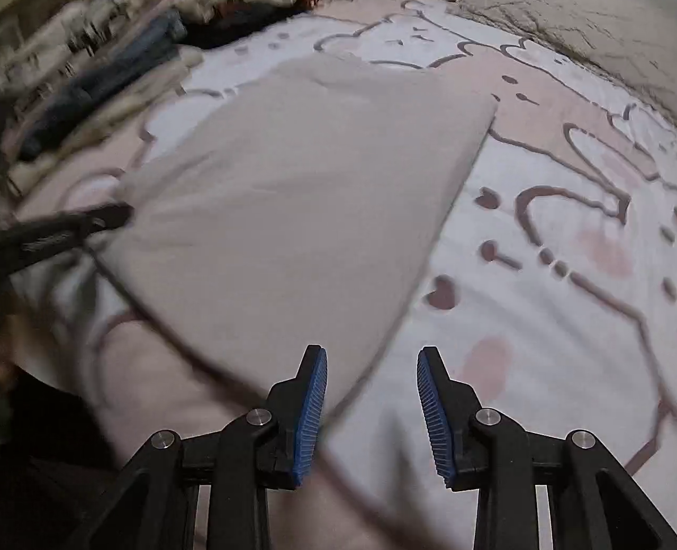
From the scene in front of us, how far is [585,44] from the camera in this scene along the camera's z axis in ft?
1.38

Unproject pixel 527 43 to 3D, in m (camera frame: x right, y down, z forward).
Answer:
(0.387, -0.499, 0.476)

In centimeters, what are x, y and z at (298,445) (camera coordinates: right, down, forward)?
(-1.1, 4.2, 7.3)

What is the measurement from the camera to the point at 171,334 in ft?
0.59

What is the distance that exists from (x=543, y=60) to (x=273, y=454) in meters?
0.71

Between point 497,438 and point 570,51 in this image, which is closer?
point 497,438

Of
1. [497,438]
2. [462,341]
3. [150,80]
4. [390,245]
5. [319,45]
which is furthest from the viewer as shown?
[319,45]

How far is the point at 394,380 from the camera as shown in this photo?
165 mm

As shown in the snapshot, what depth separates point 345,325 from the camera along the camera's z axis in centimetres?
18.3

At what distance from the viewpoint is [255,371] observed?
0.17 metres

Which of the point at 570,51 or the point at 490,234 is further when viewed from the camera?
the point at 570,51

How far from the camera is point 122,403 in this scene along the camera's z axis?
0.16 metres

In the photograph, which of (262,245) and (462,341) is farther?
(262,245)

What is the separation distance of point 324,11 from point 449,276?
25.28 inches

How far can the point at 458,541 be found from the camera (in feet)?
0.38

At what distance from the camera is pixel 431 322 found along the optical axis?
0.598ft

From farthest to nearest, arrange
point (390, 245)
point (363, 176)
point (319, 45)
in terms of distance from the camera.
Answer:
1. point (319, 45)
2. point (363, 176)
3. point (390, 245)

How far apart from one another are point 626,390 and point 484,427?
184 millimetres

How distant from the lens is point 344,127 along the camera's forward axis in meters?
0.28

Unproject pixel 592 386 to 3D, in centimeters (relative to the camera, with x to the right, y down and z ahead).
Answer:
(16.0, 7.3, 15.2)

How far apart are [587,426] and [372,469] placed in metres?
0.13

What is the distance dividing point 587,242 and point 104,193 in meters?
0.43

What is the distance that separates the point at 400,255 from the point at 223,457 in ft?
0.55
